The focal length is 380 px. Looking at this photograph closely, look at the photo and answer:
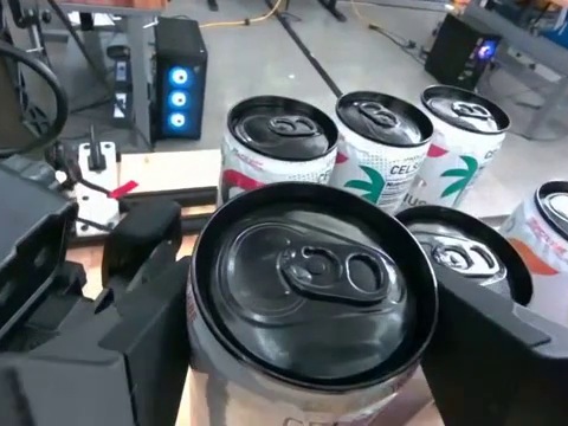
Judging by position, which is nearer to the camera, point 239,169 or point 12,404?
point 12,404

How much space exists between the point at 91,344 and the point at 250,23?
396.7 cm

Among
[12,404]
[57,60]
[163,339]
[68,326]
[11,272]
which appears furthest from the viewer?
[57,60]

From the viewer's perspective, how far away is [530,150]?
8.645 ft

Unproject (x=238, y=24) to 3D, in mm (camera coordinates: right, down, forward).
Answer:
(-422, -1739, 3513)

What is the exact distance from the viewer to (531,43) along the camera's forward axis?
9.235 ft

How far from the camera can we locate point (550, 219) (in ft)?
0.549

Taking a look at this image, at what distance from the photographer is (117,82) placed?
1878mm

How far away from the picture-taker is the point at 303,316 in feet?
0.262

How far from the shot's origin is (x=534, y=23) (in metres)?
2.960

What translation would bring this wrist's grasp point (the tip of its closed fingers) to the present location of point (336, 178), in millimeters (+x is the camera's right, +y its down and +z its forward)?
(22, -37, 104)

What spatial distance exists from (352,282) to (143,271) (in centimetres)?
12.8

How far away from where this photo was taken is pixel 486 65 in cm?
305.8

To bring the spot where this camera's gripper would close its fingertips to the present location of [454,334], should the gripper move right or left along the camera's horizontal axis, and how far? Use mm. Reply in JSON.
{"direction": "right", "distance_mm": 28}

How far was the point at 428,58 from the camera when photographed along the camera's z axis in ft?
10.903

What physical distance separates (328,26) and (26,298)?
419.3 centimetres

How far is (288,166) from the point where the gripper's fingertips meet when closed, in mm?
71

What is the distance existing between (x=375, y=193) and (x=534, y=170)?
2722 mm

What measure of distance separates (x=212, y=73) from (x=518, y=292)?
2.834 m

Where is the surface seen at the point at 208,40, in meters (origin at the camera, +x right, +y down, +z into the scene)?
(-0.620, -1.418, 3.134)

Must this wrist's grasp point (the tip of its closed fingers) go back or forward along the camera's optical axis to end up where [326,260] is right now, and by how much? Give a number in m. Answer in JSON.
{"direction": "back", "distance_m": 0.020}

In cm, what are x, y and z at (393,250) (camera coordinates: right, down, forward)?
(2.8, 0.9, 9.8)

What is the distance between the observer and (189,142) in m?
2.048

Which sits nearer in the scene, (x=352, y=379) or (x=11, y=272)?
(x=352, y=379)

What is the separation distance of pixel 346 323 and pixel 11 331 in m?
0.129

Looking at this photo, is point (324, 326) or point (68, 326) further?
point (68, 326)

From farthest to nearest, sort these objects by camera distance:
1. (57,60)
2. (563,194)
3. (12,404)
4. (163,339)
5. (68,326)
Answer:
(57,60)
(563,194)
(68,326)
(163,339)
(12,404)
